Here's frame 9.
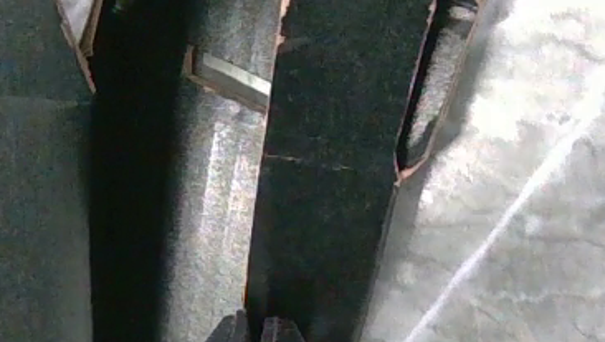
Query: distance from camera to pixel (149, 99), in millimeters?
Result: about 147 mm
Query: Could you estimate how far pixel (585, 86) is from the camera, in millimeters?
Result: about 106 mm
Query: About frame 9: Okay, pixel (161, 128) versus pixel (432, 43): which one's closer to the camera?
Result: pixel (432, 43)
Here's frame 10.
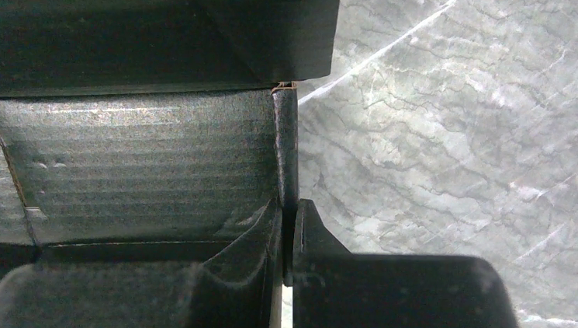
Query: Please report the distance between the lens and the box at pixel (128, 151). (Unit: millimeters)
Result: about 155 mm
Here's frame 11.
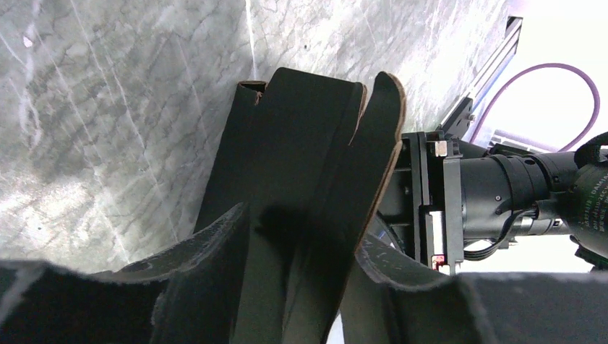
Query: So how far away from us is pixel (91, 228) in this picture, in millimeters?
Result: about 155 mm
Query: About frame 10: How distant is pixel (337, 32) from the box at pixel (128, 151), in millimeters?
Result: about 106 mm
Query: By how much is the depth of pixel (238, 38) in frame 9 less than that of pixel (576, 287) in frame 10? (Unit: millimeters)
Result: 28 mm
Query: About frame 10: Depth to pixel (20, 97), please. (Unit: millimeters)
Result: about 147 mm
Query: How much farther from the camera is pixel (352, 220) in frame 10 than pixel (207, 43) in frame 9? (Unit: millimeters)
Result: 26 mm
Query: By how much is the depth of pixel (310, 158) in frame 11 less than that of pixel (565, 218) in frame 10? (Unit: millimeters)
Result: 25 mm
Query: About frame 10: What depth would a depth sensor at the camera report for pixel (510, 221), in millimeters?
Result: about 159 mm
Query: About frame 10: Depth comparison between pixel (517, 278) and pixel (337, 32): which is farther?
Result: pixel (517, 278)
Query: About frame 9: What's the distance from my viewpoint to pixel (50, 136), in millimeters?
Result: about 134 mm
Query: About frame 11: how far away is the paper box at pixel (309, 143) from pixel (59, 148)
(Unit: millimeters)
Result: about 107 mm
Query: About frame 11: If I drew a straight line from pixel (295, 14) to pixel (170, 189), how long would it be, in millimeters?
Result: about 129 mm
